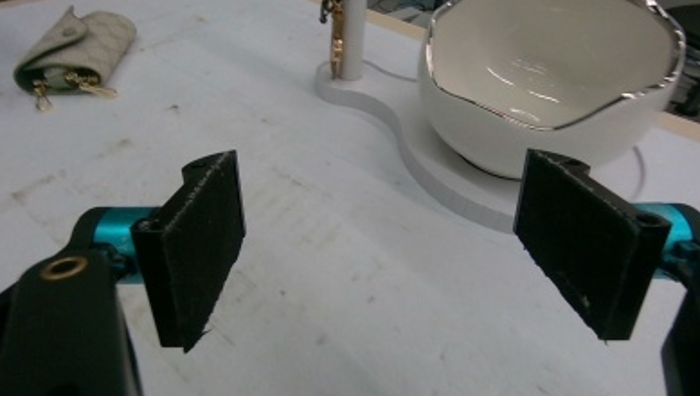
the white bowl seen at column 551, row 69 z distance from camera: 27 centimeters
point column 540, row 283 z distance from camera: 21 centimeters
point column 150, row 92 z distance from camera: 32 centimeters
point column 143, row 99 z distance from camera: 31 centimeters
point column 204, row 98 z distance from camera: 32 centimeters
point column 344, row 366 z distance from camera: 17 centimeters
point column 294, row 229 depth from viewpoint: 22 centimeters
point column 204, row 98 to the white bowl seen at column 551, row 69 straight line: 26 centimeters
